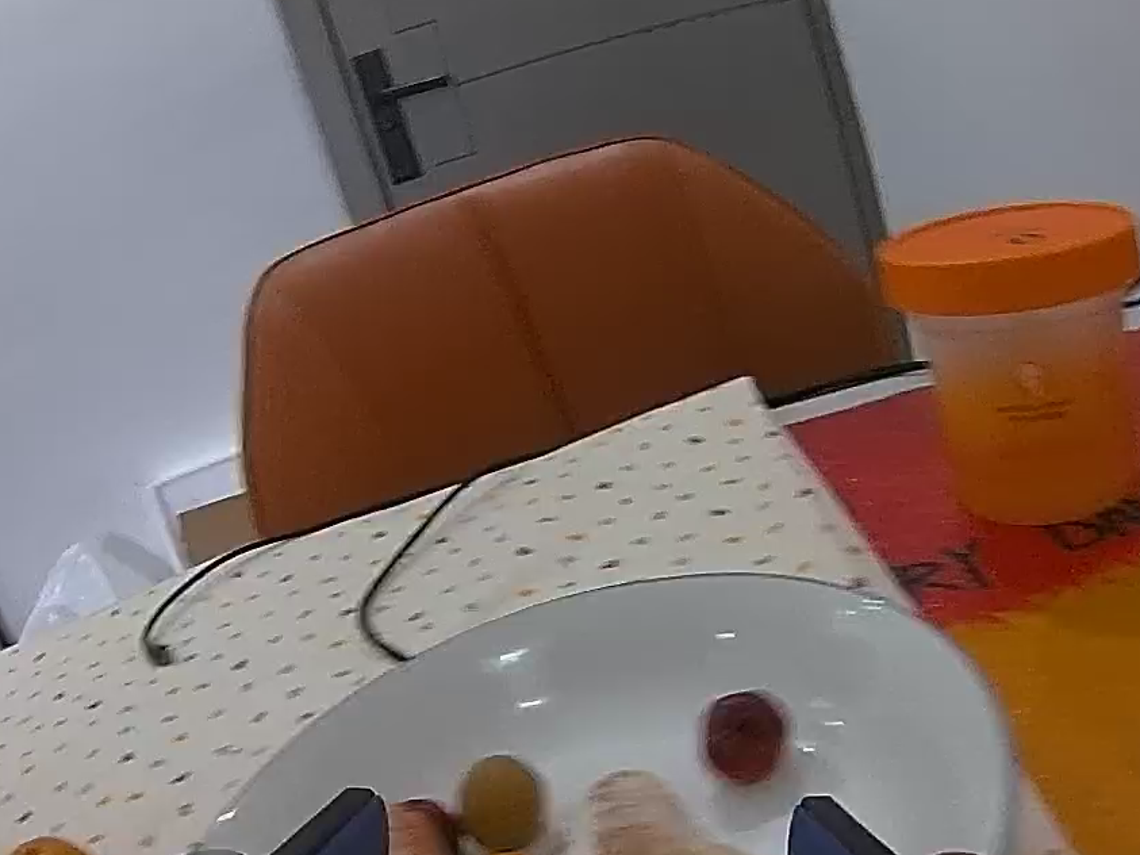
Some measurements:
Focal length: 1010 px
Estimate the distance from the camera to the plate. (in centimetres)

26.9

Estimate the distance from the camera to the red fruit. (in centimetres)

25.3

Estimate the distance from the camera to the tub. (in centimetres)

32.4

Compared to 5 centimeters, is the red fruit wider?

no

